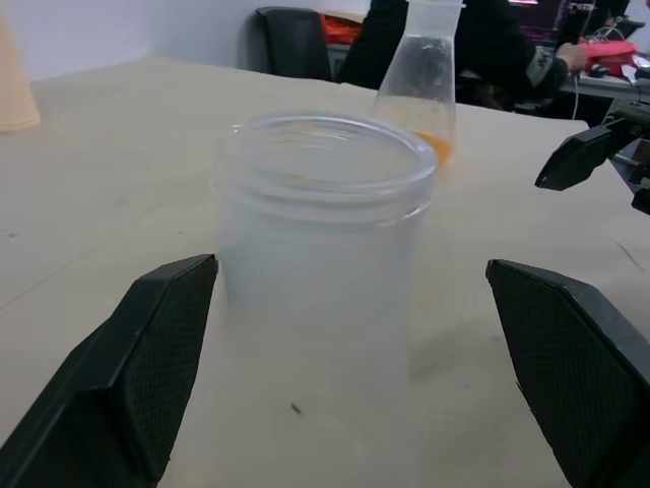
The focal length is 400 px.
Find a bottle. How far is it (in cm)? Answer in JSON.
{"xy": [416, 97], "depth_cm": 31.6}
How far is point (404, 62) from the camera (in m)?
0.312
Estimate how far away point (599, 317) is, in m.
0.067
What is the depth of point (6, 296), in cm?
21.3
